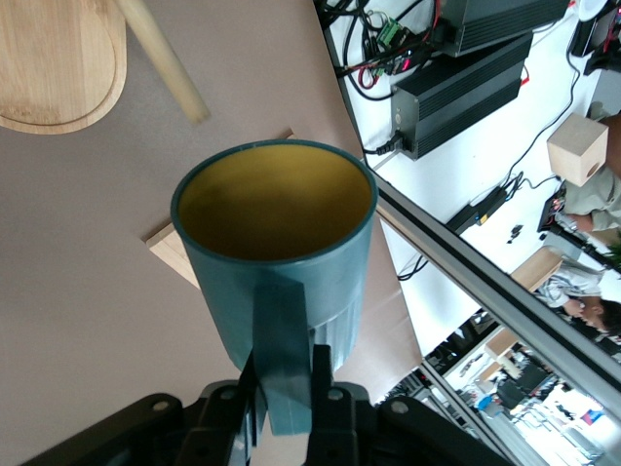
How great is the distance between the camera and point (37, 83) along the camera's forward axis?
0.319m

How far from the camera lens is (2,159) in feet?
1.133

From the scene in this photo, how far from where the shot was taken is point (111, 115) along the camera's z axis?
0.374 meters

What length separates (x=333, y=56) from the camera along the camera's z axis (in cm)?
48.6

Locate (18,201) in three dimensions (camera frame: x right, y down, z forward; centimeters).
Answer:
(-28.9, -3.1, 37.3)

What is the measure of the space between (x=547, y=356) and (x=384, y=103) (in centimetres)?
40.6

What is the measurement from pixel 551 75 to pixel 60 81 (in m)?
0.901

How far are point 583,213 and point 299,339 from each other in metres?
1.947

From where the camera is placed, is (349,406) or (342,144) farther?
(342,144)

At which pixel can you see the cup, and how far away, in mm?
[277,223], 192 mm

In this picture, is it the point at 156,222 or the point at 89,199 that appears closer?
the point at 89,199

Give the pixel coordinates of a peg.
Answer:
[160,53]

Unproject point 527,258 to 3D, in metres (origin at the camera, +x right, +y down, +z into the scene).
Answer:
(0.930, 0.111, 1.596)

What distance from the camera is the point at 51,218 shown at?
0.400m

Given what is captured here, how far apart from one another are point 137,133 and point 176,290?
252mm

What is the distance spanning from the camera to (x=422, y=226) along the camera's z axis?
527 millimetres

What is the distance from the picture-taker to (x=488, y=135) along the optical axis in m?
0.814

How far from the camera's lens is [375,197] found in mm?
144

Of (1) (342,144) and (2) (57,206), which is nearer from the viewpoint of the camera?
(2) (57,206)
